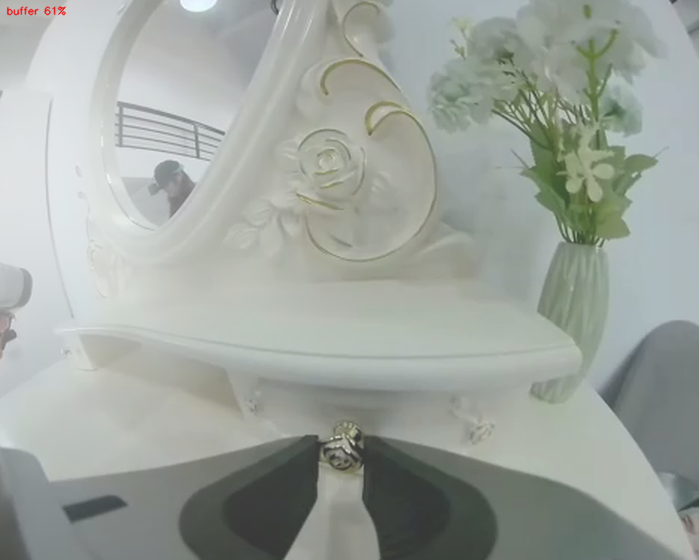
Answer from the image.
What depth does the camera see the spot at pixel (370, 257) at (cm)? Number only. 19.4
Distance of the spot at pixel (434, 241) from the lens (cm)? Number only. 17.9
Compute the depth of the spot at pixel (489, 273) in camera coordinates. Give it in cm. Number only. 17.6
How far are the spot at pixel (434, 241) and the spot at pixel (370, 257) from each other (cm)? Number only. 5.4
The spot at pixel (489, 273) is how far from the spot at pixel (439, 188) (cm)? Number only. 8.0
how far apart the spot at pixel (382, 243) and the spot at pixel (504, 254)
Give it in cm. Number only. 10.3
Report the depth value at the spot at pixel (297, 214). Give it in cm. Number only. 20.2
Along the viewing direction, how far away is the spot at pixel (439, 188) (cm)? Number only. 16.8
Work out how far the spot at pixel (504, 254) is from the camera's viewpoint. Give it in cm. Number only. 17.0
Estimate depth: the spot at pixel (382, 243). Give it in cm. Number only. 18.8
